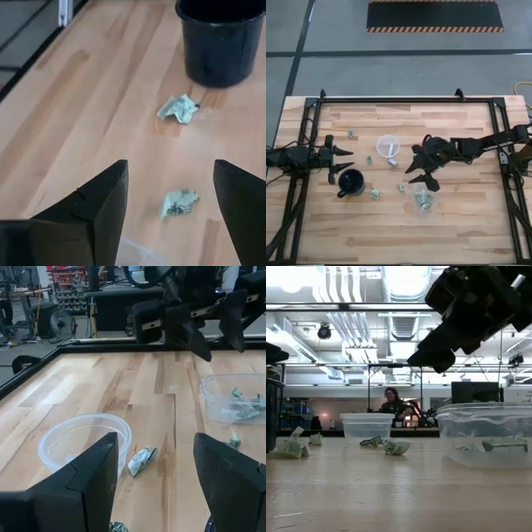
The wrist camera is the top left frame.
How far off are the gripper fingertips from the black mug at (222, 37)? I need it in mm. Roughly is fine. 185
